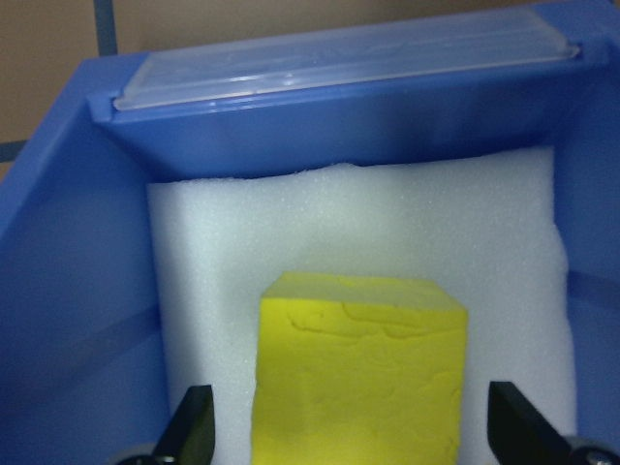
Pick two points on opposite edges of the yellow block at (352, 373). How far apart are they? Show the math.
Actual span ≈ 5.8 cm
Edges: (257, 367), (462, 380)
Span in the image = √((462 - 257)² + (380 - 367)²) = 205 px
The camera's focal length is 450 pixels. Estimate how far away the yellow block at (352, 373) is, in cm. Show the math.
Distance from the camera = focal length · actual span / span in the image = 450 · 5.8 / 205 = 12.7 cm
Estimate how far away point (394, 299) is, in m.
0.137
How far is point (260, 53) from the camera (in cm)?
16.6
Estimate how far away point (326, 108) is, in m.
0.155
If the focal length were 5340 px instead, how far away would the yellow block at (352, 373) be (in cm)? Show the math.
Distance from the camera = focal length · actual span / span in the image = 5340 · 5.8 / 205 = 151.1 cm
